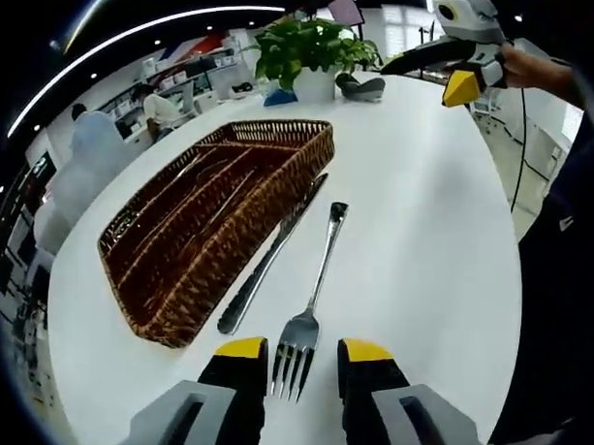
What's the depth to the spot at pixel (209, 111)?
34.8 in
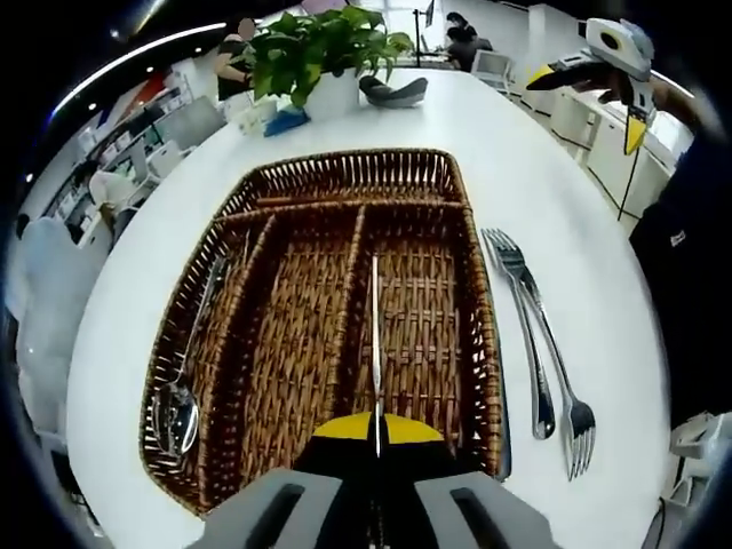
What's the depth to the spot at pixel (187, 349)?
6.3 in
